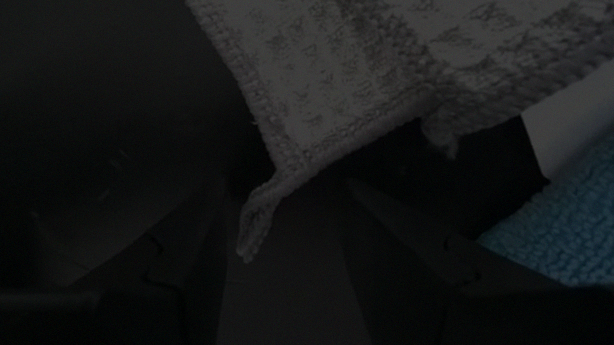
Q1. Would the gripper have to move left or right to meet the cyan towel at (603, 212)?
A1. right

